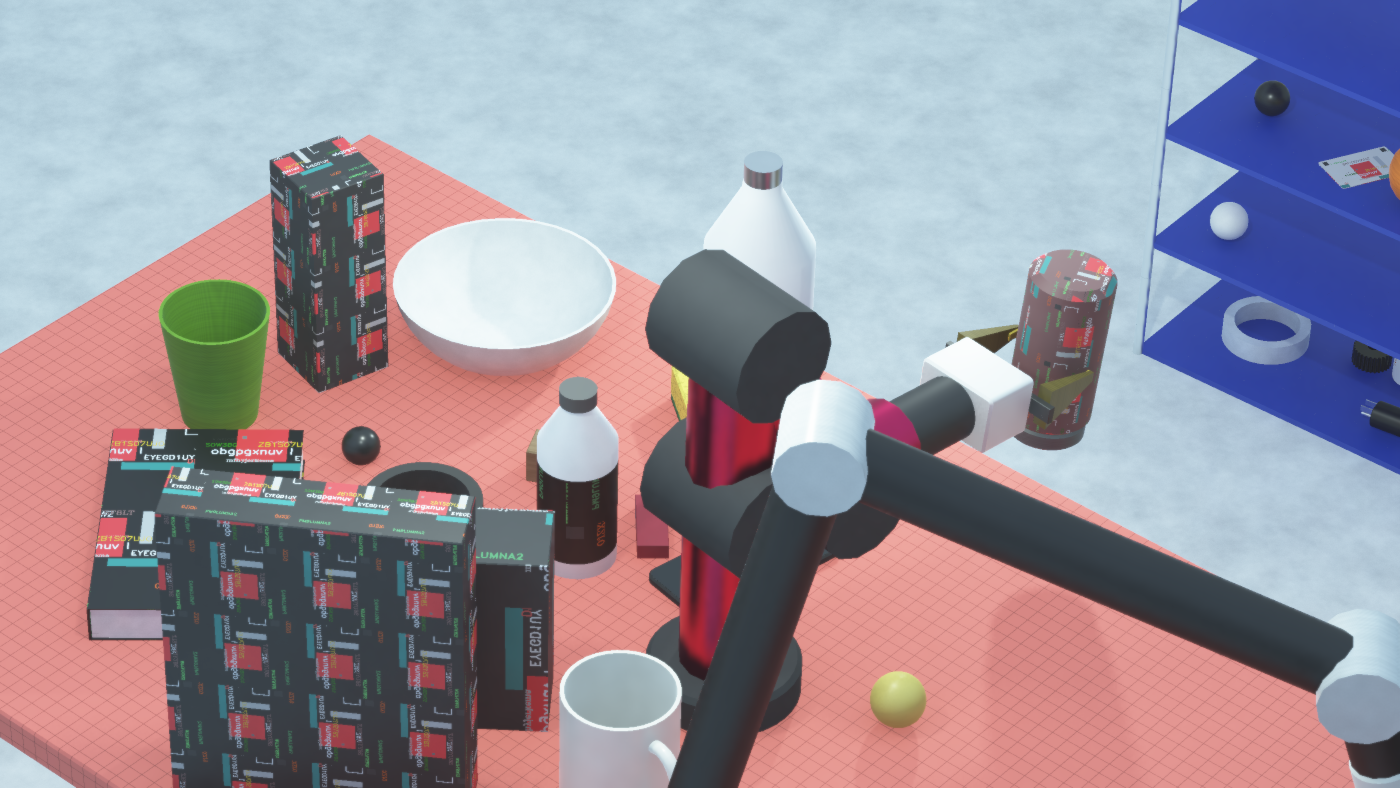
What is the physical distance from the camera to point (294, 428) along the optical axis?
11.426ft

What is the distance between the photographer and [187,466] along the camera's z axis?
338.8 cm

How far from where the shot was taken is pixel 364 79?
17.255 ft

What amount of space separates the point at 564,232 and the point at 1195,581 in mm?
1027

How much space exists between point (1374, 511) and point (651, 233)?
939 mm

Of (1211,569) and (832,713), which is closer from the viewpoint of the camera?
(832,713)

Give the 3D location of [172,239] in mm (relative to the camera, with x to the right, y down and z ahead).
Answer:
(-620, -182, 4977)

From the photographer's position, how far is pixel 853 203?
199.67 inches

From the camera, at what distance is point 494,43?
5332 mm

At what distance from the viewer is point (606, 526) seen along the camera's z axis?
3.319m

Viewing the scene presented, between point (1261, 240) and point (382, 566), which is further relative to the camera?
point (1261, 240)

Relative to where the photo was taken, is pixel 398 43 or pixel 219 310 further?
pixel 398 43

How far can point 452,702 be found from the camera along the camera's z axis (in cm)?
303.1

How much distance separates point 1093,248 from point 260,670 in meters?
2.155

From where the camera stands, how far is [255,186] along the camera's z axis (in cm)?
506.8

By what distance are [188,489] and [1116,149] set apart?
2391 millimetres

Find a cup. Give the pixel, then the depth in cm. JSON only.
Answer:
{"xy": [216, 351], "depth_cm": 340.4}

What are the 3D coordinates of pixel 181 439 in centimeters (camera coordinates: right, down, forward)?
(-41.9, 3.7, 341.6)

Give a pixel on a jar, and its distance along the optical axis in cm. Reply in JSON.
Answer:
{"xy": [1064, 336], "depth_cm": 328.0}
